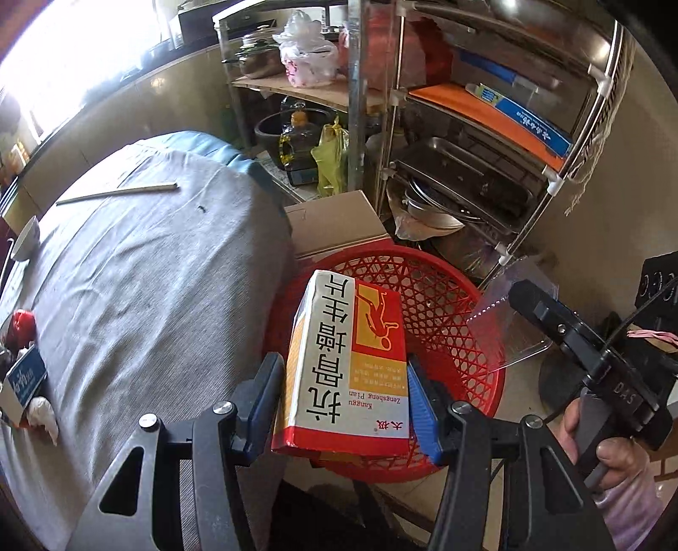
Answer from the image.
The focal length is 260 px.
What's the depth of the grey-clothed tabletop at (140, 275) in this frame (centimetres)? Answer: It's roughly 21.2 centimetres from the lens.
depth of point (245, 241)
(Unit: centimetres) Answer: Estimated at 21.8 centimetres.
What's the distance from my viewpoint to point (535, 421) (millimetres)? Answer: The depth is 60 millimetres.
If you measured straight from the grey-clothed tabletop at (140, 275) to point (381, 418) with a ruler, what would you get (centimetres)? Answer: Straight line: 26.1 centimetres.
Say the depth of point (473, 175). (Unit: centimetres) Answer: Depth: 49.5 centimetres.
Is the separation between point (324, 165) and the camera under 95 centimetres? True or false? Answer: true
